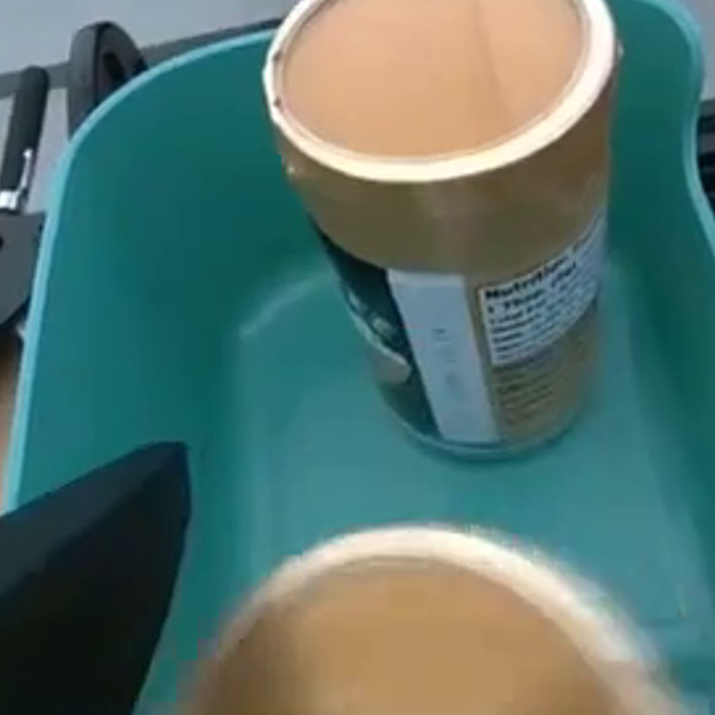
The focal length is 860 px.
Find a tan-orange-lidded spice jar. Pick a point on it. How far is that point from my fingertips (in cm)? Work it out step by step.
Where the fingertips would meet: at (472, 492), depth ≈ 11.0 cm
Tan-orange-lidded spice jar: at (442, 53), depth ≈ 14.3 cm
Forward = object depth - fingertip depth = 14.3 - 11.0 = 3.3 cm
Right of the fingertips ≈ -0.2 cm
Down from the fingertips ≈ -6.8 cm
Straight-line distance = √(forward² + right² + down²) = √(3.3² + (-0.2)² + (-6.8)²) = 7.6 cm
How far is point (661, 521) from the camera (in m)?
0.209
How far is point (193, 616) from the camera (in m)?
0.202
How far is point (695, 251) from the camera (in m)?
0.187
